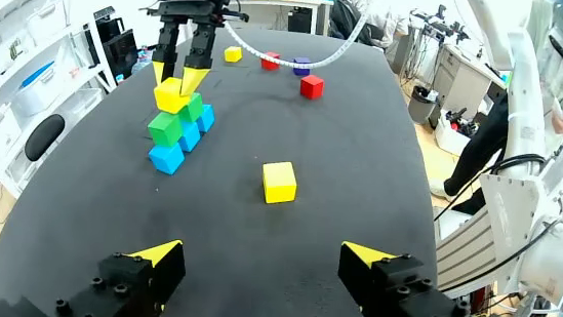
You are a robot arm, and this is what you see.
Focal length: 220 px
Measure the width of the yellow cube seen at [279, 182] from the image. 3.1 cm wide.
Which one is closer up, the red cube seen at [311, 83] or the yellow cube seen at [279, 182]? The yellow cube is nearer the lens.
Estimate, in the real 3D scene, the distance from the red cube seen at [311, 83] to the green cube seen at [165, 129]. Straight line: 24.6 cm.
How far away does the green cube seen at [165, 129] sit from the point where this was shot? Maybe 22.8 cm.
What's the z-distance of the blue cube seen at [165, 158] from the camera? The camera is 23.8 cm from the blue cube seen at [165, 158].
